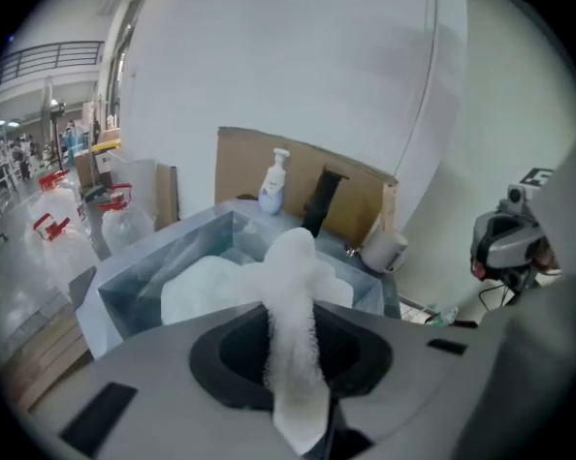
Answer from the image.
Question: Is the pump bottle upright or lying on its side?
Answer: The pump bottle is standing upright.

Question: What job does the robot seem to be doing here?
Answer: Cleaning at a sink

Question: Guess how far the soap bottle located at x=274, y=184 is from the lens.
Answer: 14 inches.

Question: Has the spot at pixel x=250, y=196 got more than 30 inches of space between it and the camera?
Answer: No.

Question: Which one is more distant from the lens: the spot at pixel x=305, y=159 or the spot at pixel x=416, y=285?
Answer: The spot at pixel x=416, y=285.

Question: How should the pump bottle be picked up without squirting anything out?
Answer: Grip its body, not the pump

